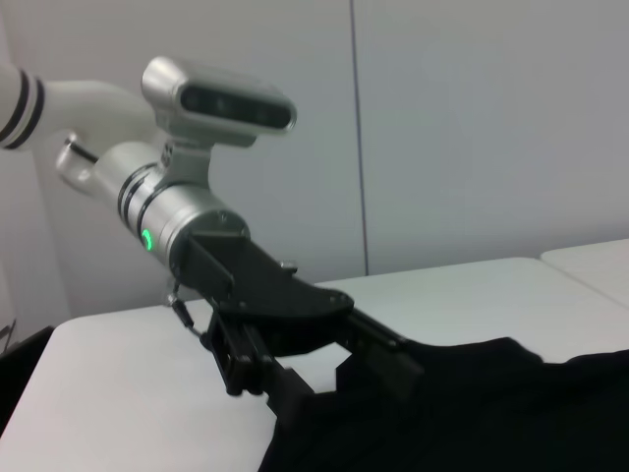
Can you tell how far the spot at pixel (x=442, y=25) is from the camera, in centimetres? 73.6
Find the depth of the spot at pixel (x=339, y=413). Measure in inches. 17.5
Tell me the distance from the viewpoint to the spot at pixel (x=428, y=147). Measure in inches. 30.9
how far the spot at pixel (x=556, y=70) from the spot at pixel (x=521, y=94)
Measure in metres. 0.052
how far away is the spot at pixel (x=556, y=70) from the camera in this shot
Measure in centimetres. 76.7
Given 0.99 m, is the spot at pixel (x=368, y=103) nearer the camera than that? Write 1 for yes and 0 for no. 1
